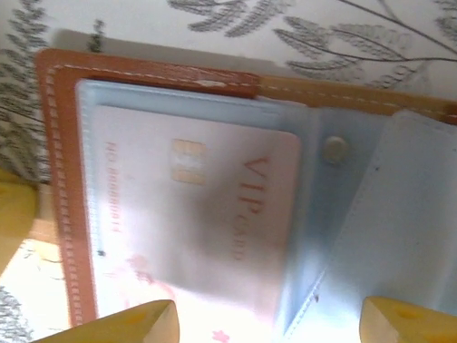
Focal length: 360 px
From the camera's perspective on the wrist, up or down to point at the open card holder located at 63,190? up
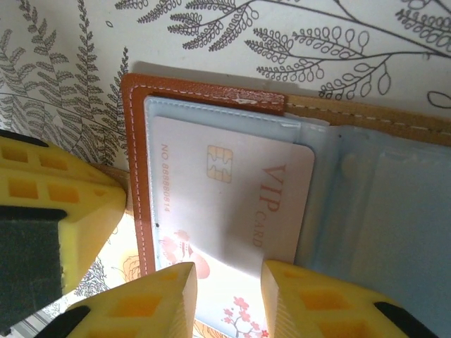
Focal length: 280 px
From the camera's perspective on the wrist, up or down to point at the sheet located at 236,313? down
